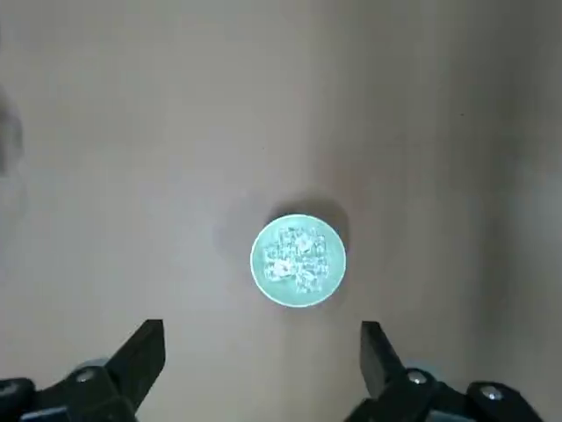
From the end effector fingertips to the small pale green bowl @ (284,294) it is 35.6 cm.
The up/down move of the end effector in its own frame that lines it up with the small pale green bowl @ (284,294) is 10.9 cm down.
